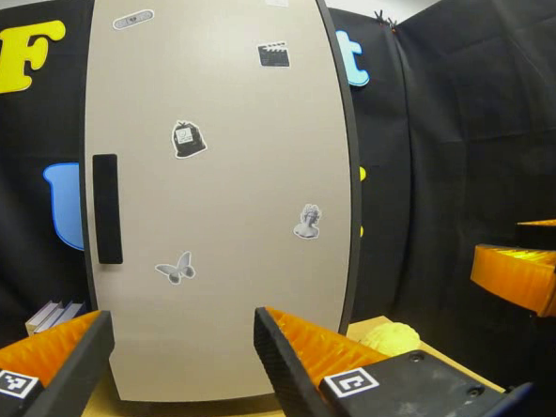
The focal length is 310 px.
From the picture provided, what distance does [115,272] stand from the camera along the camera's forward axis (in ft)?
1.167

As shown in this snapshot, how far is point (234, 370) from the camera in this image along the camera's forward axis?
0.439 meters

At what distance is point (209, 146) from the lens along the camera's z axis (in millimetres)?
371

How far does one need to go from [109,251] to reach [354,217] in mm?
339

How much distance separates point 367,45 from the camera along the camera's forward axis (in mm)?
1239

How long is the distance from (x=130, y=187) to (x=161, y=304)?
19.3cm

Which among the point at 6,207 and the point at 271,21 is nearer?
the point at 271,21

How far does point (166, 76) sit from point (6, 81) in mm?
782

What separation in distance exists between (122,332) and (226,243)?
8.71 inches

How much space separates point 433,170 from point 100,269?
1.328 metres

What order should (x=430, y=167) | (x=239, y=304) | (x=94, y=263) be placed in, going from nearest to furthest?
(x=94, y=263), (x=239, y=304), (x=430, y=167)

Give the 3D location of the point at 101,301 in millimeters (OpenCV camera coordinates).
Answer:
(-235, 160, 356)

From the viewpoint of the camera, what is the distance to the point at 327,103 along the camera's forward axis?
405 millimetres

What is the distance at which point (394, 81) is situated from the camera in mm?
1237

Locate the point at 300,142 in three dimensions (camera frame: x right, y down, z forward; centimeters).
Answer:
(3.3, -10.0, 40.2)

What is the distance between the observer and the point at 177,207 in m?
0.368

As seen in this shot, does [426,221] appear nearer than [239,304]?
No

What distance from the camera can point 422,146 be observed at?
4.050 feet

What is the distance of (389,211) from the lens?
124.3 centimetres

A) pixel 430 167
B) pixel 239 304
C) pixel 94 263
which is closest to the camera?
pixel 94 263

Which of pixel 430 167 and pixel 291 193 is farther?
pixel 430 167

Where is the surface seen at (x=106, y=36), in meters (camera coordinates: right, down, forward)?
(-0.234, -0.288, 0.317)

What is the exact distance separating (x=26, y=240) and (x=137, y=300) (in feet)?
2.117
